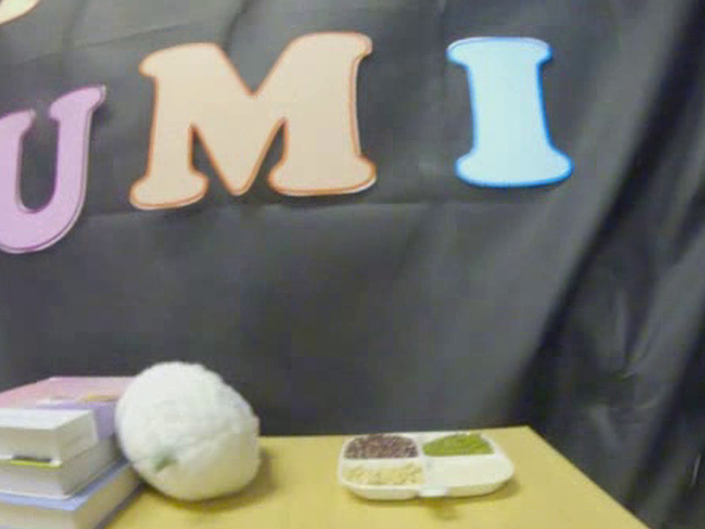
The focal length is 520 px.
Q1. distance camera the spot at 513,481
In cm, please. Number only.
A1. 43.9

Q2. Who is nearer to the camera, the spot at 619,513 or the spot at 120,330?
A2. spot at 619,513

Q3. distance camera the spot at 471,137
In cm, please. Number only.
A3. 73.5

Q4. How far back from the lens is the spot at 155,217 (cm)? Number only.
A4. 74.4

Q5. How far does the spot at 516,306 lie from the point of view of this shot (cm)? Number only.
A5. 67.8

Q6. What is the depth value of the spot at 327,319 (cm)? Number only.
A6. 71.5

